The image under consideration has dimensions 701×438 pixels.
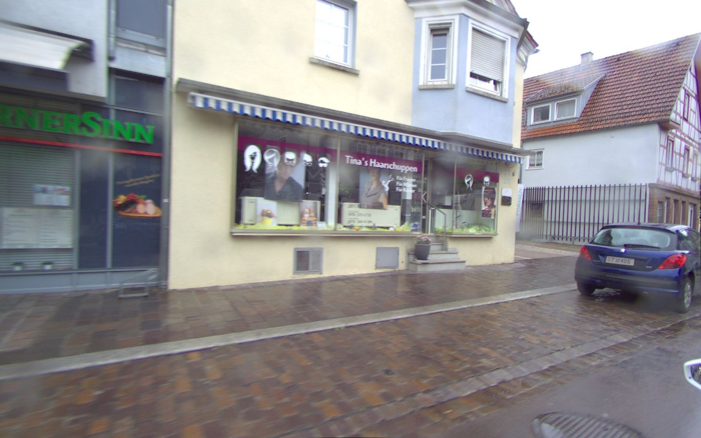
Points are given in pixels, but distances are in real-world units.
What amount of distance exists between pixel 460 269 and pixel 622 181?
43.0ft

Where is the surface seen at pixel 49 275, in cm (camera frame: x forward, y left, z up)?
(571, 483, -83)

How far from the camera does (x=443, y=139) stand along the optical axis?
8886 millimetres

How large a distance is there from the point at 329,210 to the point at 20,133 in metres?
5.24

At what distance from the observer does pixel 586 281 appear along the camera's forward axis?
7436 mm

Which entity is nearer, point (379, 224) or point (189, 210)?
point (189, 210)

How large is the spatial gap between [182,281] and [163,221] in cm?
105

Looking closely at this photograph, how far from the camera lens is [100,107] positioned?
5967 mm

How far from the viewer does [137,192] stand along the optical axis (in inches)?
247

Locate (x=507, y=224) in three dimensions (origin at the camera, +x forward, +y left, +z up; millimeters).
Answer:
(11034, -4745, -73)

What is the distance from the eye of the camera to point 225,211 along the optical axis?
6.67m

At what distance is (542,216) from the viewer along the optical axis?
20.0 metres

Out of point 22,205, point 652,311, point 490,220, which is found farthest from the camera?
point 490,220

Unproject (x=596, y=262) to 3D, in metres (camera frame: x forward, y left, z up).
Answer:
(7.03, -4.76, -0.77)

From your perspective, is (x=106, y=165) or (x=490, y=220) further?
(x=490, y=220)

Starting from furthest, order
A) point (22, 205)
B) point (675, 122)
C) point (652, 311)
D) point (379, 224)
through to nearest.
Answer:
point (675, 122)
point (379, 224)
point (652, 311)
point (22, 205)

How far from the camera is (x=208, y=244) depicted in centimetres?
654

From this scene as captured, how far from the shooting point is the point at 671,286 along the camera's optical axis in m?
6.06

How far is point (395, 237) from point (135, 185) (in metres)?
5.53

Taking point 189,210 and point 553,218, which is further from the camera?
point 553,218

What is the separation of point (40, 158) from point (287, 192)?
402cm

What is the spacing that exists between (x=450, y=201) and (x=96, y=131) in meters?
7.78

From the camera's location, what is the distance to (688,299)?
5.93 m
